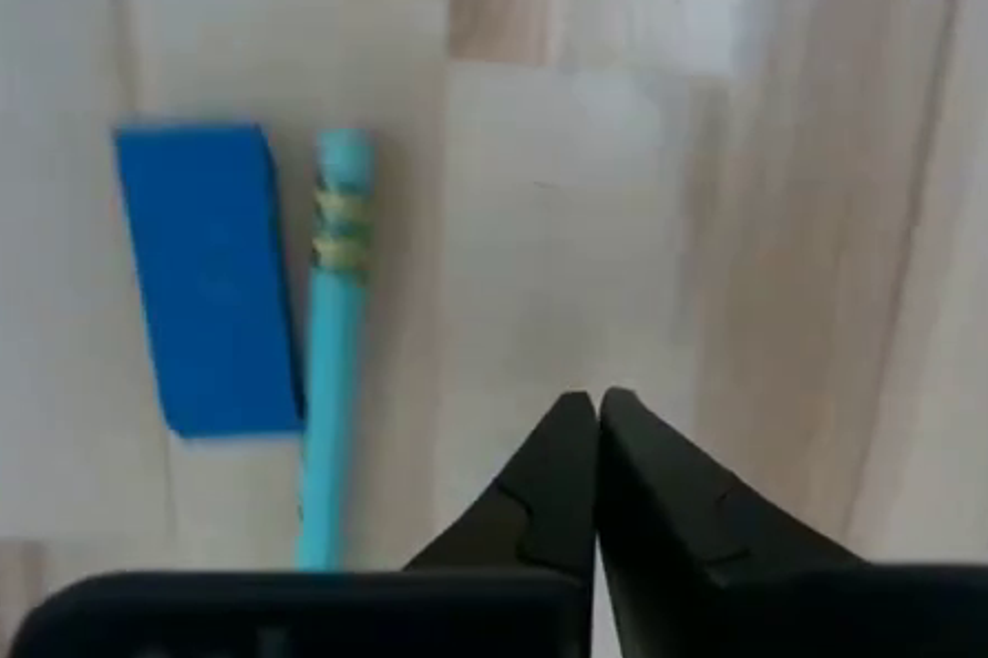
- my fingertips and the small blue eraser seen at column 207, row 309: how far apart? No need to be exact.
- 2 in
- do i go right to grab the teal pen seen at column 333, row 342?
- no
